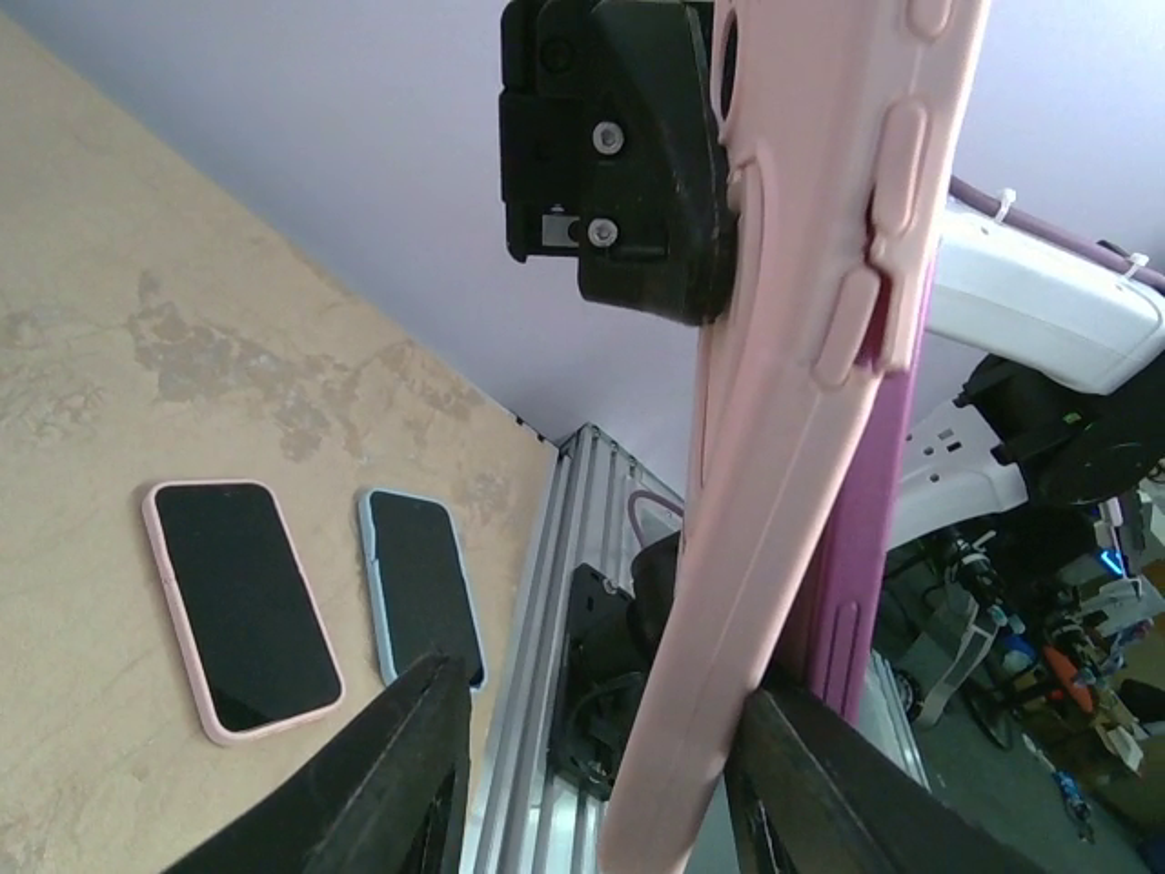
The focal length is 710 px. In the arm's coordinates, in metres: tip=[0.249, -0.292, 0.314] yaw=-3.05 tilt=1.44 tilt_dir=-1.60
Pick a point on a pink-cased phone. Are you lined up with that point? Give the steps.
Pink-cased phone: at (188, 647)
Spot straight below the gripper: (594, 691)
Gap right in the picture ≈ -0.018 m
Gap up in the picture ≈ 0.168 m
Picture right, in the arm's axes = (cos(yaw), sin(yaw)) = (cos(-3.05), sin(-3.05)) = (-0.996, -0.091)
Picture up, in the arm's axes = (-sin(yaw), cos(yaw)) = (0.091, -0.996)
Move = gap right × picture right + gap up × picture up = -0.018 × (-0.996, -0.091) + 0.168 × (0.091, -0.996) = (0.033, -0.166) m
Target = tip + move = (0.249, -0.292) + (0.033, -0.166) = (0.282, -0.458) m
Distance to move = √(0.033² + (-0.166)²) = 0.169 m
Lined up (within 0.02 m)? 0.169 ≥ 0.02, so no
